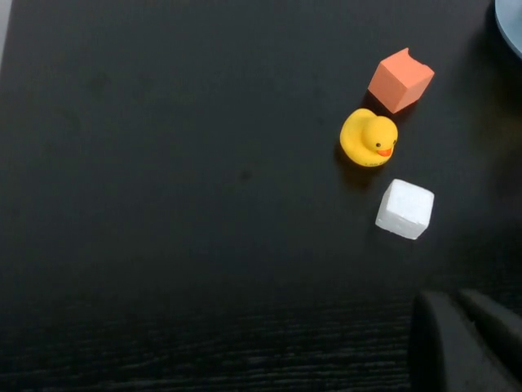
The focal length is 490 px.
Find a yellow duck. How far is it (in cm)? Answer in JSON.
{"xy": [369, 134], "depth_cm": 44.2}
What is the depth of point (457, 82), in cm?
53.9
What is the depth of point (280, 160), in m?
0.455
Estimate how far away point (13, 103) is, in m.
0.449
